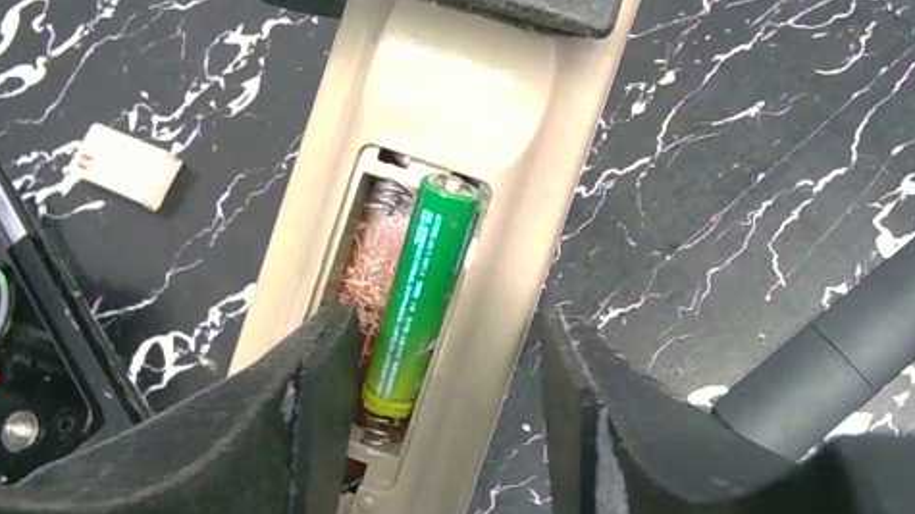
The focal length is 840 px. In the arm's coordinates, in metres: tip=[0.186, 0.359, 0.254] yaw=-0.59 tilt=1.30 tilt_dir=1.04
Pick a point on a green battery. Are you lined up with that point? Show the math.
Green battery: at (449, 203)
Going straight down, the gripper lands at: (444, 321)
Gap right in the picture ≈ 0.006 m
Gap up in the picture ≈ 0.013 m
Picture right, in the arm's axes = (cos(yaw), sin(yaw)) = (cos(-0.59), sin(-0.59)) = (0.831, -0.556)
Picture up, in the arm's axes = (-sin(yaw), cos(yaw)) = (0.556, 0.831)
Move = gap right · picture right + gap up · picture up = 0.006 · (0.831, -0.556) + 0.013 · (0.556, 0.831) = (0.012, 0.007) m
Target = tip + move = (0.186, 0.359) + (0.012, 0.007) = (0.198, 0.366) m
Length of the move = √(0.012² + 0.007²) = 0.014 m
Lined up (within 0.02 m)? 0.014 < 0.02, so yes
